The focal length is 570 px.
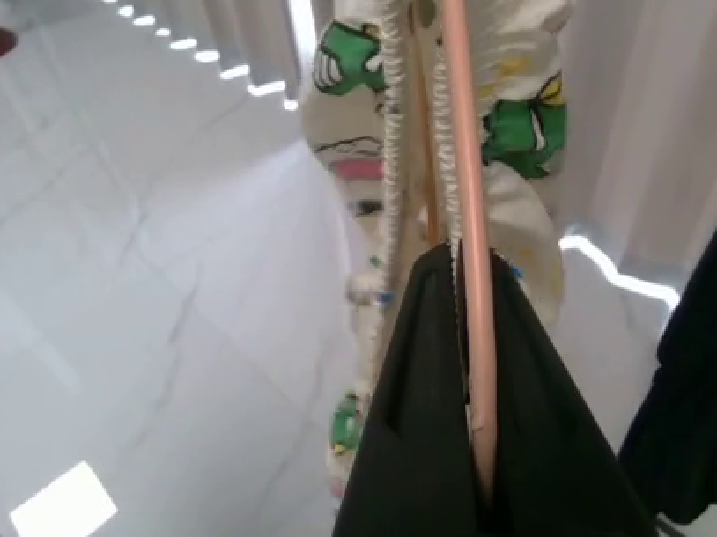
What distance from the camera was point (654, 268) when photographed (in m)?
1.36

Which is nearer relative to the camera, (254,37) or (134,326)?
(134,326)

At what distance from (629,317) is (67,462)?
131.9 centimetres

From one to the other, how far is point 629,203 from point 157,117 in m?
1.65

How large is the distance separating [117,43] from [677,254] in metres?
2.40

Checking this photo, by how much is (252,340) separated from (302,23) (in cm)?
100.6

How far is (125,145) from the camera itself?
6.658 ft

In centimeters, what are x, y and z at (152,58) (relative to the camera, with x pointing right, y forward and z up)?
(-85.3, 244.1, 87.3)

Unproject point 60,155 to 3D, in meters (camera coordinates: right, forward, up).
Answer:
(-1.009, 2.017, 0.384)

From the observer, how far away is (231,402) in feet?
4.30

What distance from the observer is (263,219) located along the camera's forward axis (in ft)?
5.63

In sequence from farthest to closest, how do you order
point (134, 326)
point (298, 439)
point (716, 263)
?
point (134, 326)
point (298, 439)
point (716, 263)

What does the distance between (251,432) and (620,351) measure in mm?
872

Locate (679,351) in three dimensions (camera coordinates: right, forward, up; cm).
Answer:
(37.0, 62.5, -9.5)

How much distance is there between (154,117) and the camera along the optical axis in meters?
2.14

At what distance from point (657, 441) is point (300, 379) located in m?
0.83

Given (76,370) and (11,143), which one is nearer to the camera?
(76,370)

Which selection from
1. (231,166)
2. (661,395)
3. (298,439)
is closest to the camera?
(661,395)

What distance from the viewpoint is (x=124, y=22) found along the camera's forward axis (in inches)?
105.71

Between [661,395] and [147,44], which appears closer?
[661,395]

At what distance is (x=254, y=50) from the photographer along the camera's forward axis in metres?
2.14

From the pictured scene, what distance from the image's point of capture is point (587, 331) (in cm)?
134.7

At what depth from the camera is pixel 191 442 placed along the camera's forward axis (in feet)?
4.10
